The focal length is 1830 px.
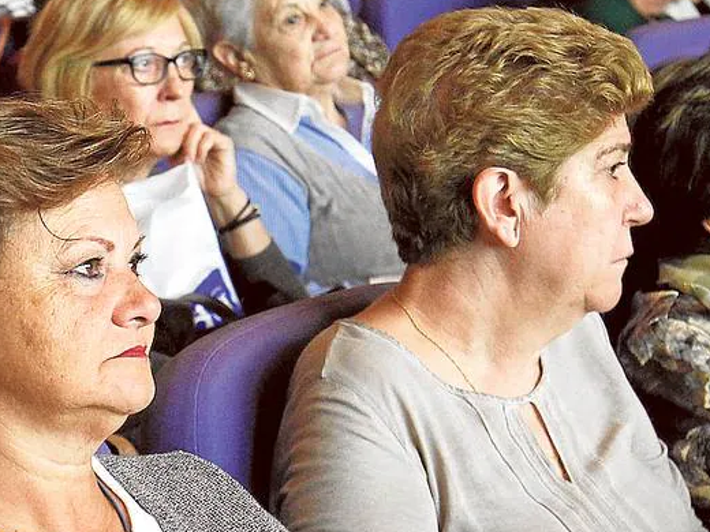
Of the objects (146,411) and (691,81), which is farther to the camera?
(691,81)

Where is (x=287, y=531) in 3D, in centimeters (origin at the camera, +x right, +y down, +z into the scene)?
(-6, 23, 158)

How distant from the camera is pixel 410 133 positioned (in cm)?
179

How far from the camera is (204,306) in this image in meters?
2.39

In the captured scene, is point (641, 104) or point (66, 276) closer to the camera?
point (66, 276)

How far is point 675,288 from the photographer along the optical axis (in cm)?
213

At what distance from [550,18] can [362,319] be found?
1.14 ft

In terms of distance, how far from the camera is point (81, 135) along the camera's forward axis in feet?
4.73

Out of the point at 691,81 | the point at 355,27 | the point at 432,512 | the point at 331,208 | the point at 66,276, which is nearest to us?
the point at 66,276

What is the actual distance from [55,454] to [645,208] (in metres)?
0.67

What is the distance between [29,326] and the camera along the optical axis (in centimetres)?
141

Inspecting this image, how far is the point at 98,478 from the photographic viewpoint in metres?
1.50

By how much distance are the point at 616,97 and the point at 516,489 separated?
0.38 metres

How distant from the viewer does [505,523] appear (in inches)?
68.5

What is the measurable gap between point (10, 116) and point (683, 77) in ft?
3.15

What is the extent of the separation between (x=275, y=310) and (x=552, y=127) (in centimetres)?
33

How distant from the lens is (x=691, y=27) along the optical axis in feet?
10.3

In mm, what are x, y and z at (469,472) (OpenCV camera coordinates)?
(104, 192, 1737)

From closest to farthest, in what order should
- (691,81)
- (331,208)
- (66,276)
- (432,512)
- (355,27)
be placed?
(66,276), (432,512), (691,81), (331,208), (355,27)

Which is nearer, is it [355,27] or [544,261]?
[544,261]

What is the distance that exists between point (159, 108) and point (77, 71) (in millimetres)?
134

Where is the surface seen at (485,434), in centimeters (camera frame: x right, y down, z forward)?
(12, 16, 176)

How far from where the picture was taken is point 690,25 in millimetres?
3133
